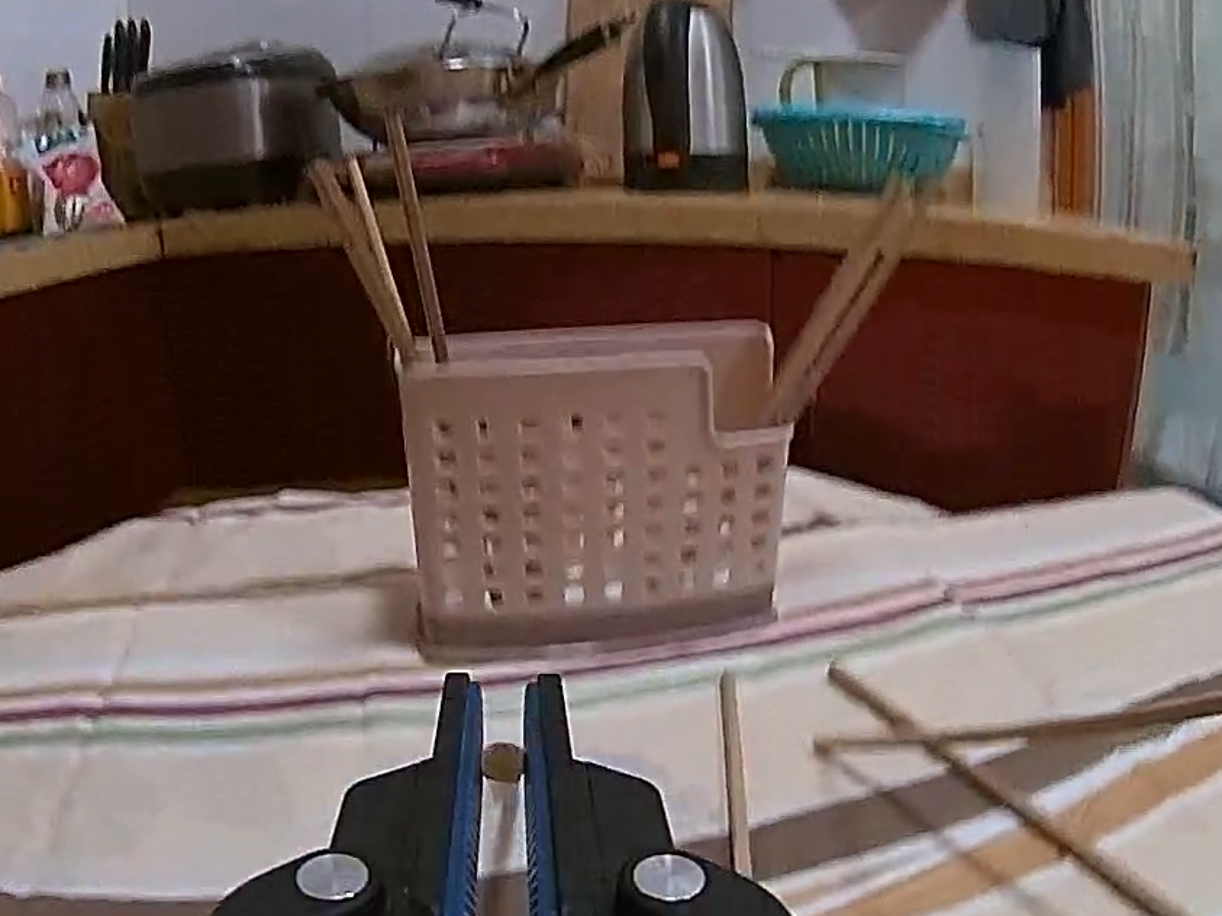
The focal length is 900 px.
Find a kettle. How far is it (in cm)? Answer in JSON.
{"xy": [684, 80], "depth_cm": 88.4}
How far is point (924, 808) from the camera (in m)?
0.31
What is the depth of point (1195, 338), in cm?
130.3
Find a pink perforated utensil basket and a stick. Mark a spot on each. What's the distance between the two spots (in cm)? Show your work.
Pink perforated utensil basket: pixel (595, 480), depth ≈ 40.0 cm
Stick: pixel (990, 787), depth ≈ 30.7 cm
Difference in the image plane ≈ 19.9 cm
Depth difference = 40.0 - 30.7 = 9.3 cm
Total distance = √(difference in the image plane² + depth difference²) = √(19.9² + 9.3²) = 22.0 cm
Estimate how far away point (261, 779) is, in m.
0.35
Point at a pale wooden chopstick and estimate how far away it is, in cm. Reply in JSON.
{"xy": [732, 735], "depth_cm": 36.1}
